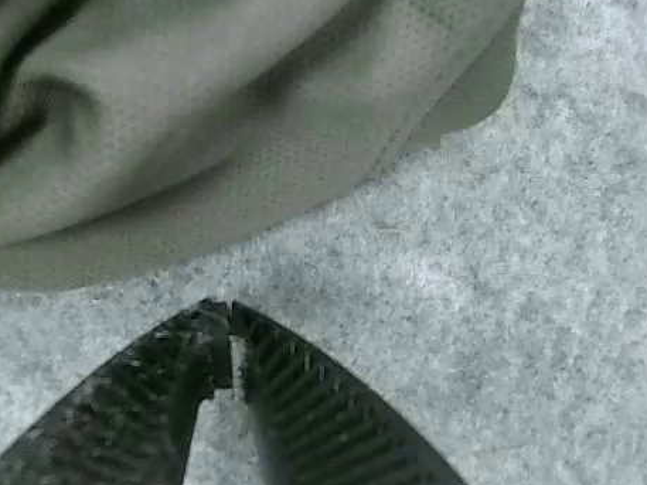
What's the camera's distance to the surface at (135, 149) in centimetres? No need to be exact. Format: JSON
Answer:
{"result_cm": 9}
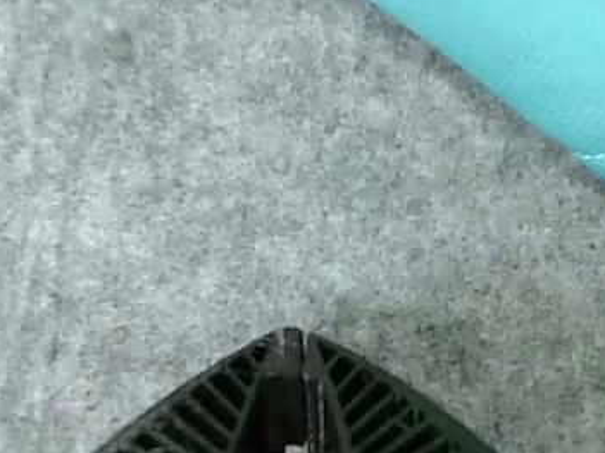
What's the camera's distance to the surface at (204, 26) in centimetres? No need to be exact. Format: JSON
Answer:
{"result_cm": 17}
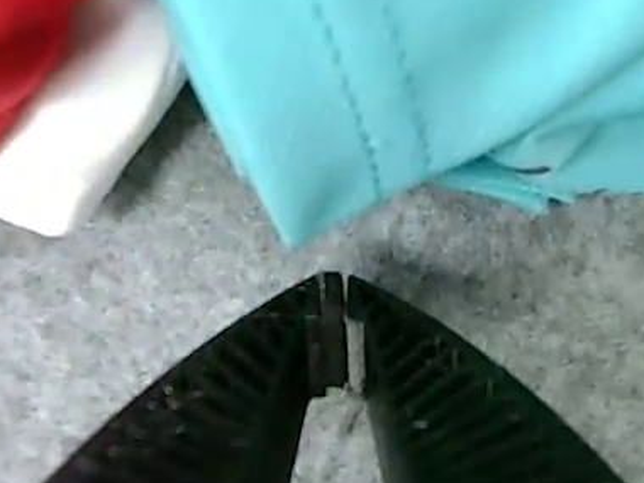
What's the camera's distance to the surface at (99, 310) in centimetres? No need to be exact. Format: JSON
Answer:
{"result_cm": 15}
